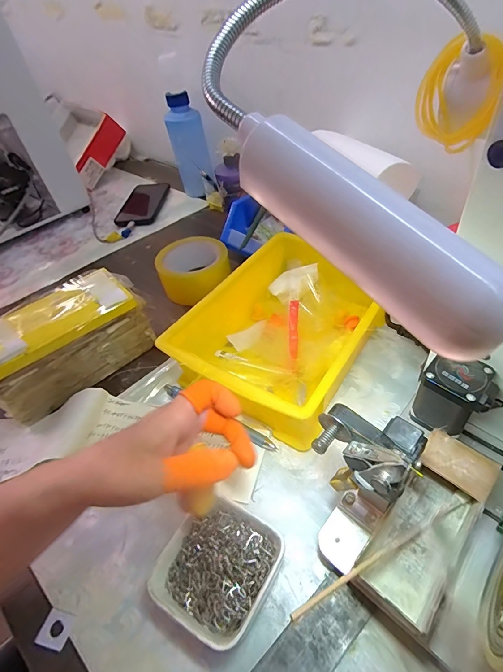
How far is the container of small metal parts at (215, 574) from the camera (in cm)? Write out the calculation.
Edges: (253, 514), (181, 626)
True span ≈ 10.0 cm
Span in pixels = √((253 - 181)² + (626 - 514)²) = 133 px
Focal length ≈ 360 px
Depth = focal length · true span / span in pixels = 360 · 10.0 / 133 = 27.1 cm
